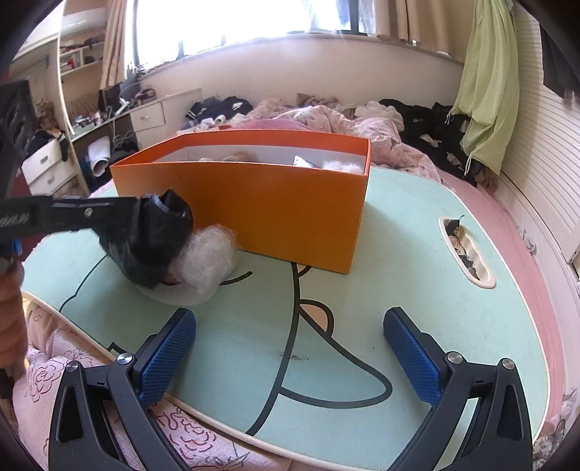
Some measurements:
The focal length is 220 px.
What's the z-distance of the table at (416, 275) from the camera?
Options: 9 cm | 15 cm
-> 15 cm
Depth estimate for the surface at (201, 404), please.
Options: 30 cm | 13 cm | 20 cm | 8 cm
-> 8 cm
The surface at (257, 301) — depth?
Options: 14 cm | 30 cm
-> 14 cm
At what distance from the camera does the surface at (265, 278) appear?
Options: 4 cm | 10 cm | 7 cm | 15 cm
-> 15 cm
